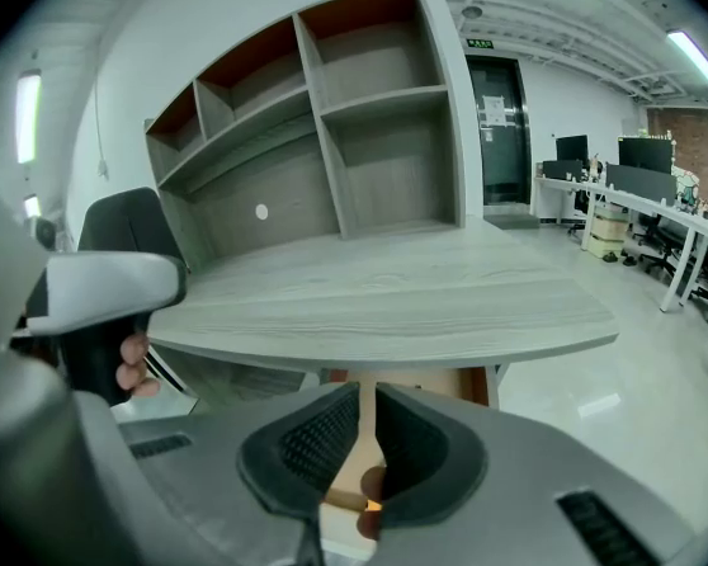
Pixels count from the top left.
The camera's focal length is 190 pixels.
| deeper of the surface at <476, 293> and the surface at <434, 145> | surface at <434, 145> |
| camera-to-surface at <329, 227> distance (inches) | 22 |
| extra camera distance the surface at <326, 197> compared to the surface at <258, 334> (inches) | 13 |
